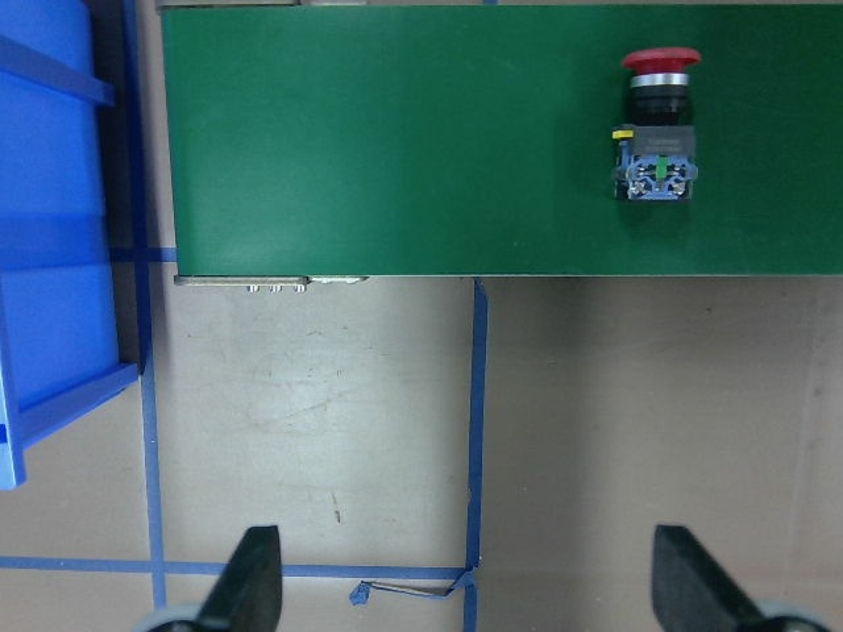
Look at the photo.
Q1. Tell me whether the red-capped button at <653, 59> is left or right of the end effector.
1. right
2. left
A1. 1

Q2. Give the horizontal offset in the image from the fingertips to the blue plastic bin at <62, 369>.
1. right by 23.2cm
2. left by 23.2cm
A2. 2

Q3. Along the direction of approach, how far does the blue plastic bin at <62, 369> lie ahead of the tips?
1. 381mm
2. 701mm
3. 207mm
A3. 3

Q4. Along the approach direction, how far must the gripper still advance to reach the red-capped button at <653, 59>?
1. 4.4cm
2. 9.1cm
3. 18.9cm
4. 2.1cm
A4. 3

